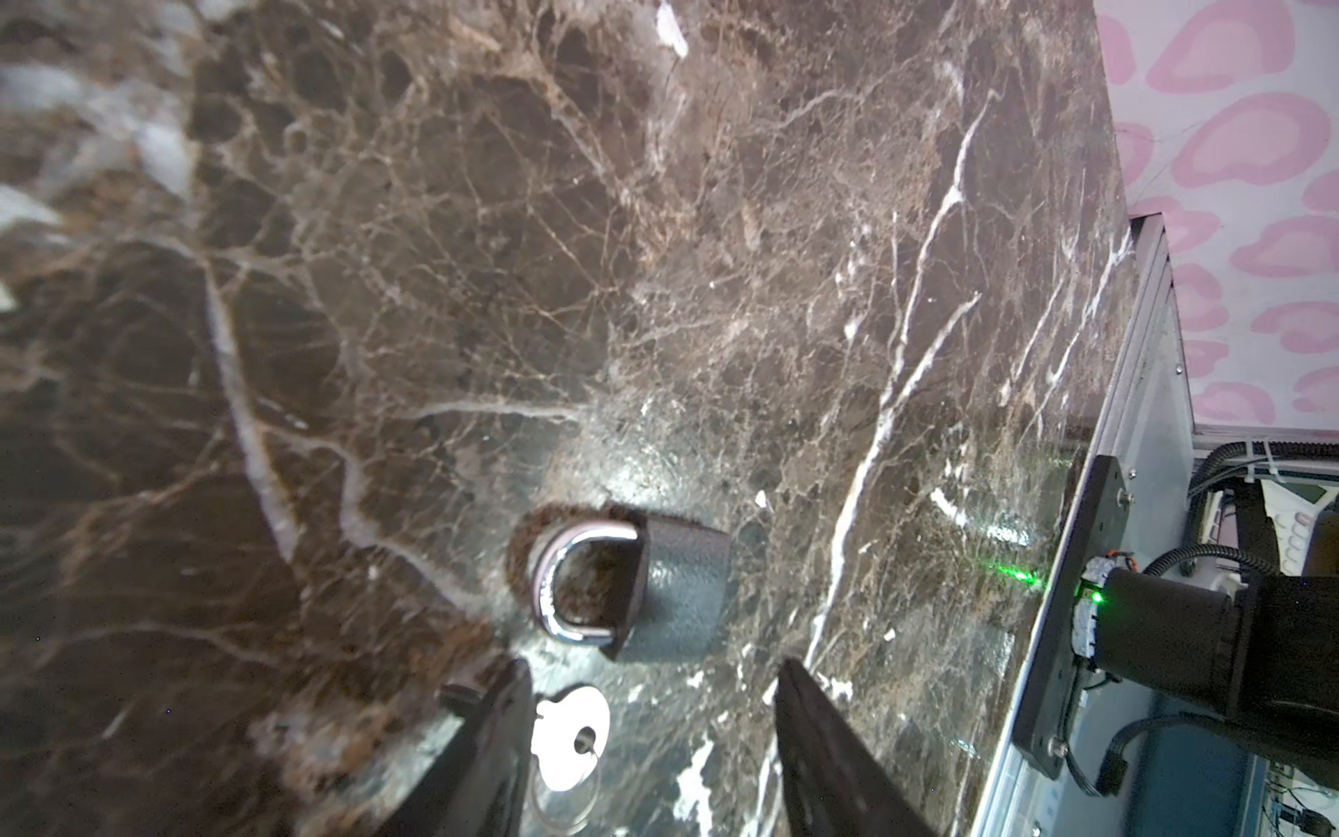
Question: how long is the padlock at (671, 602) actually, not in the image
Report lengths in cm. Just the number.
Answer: 4.9

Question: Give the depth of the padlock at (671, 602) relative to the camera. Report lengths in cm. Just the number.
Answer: 11.2

